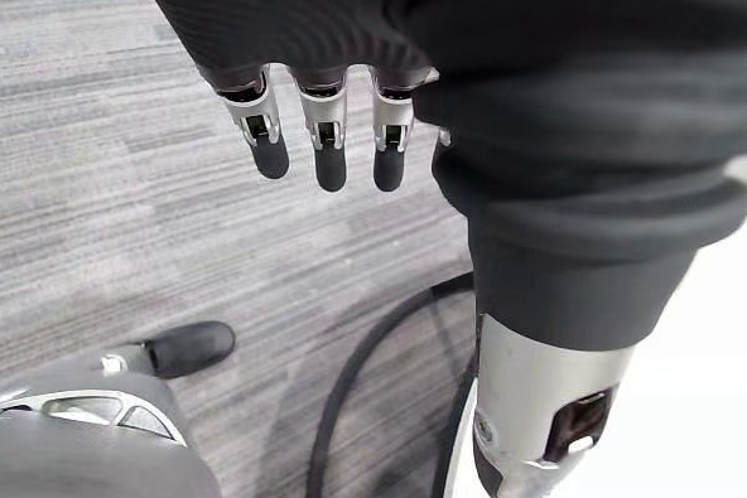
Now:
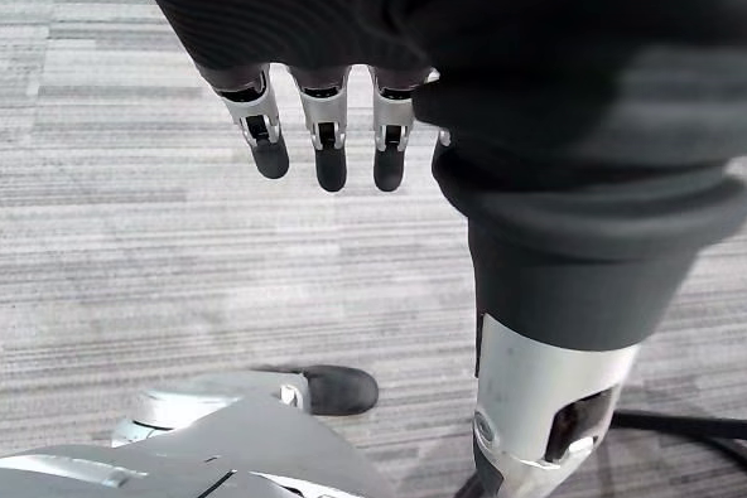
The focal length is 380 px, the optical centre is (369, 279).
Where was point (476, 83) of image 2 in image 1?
on the gripper
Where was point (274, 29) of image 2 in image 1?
on the gripper
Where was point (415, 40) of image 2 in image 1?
on the gripper
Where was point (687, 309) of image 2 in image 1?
hidden
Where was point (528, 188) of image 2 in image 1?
on the gripper
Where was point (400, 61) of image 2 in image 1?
on the gripper
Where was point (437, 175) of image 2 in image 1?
on the gripper
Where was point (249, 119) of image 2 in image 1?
on the gripper
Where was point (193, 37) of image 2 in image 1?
on the gripper
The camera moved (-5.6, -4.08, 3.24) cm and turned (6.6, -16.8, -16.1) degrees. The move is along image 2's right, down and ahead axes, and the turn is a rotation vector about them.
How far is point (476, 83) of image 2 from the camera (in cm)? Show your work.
In image 1: it moves with the camera, so can't triangulate
Estimated depth ≈ 5.0 cm
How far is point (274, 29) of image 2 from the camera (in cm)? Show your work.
In image 1: it moves with the camera, so can't triangulate
Estimated depth ≈ 7.5 cm
